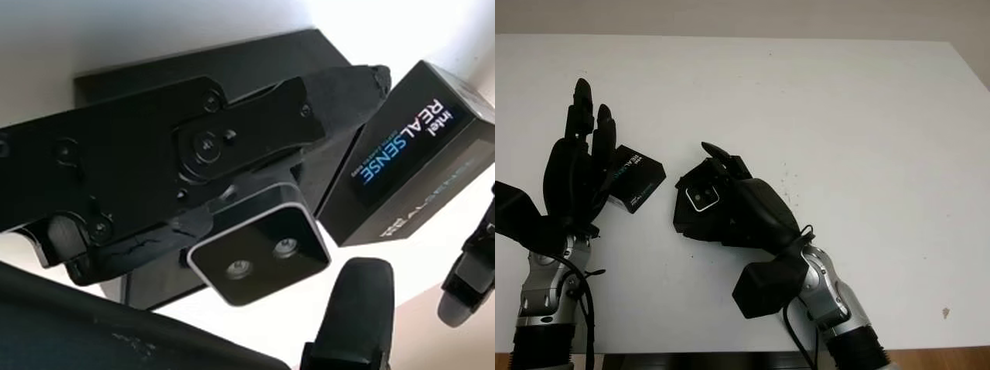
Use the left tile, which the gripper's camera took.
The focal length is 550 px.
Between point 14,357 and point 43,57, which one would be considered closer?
point 14,357

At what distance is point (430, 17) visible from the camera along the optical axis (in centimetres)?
23.9

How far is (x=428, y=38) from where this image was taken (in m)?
0.251

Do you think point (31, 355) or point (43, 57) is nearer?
point (31, 355)

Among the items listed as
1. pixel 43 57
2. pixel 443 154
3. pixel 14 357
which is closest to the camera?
pixel 14 357

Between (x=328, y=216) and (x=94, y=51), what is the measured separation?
16.8cm

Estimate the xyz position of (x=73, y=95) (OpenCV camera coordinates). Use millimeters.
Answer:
(-50, -26, 161)

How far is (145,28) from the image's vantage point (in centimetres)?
15.8

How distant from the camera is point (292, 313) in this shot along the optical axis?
47.3cm

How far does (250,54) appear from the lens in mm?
181

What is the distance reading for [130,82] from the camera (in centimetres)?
16.2

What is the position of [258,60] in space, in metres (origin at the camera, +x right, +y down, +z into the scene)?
(0.004, -0.040, 0.180)

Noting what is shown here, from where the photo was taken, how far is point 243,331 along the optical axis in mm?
432

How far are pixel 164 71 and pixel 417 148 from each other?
0.462 ft

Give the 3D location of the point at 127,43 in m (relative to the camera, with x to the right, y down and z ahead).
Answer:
(-0.034, -0.040, 0.159)

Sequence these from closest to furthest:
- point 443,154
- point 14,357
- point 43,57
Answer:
point 14,357, point 43,57, point 443,154

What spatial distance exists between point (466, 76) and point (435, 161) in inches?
2.75

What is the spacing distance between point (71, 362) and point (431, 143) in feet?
0.742

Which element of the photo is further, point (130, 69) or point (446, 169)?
point (446, 169)

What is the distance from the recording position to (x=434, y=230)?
54.6 centimetres

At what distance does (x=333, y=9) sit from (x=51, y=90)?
10.2 cm

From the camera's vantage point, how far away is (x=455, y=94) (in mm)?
251
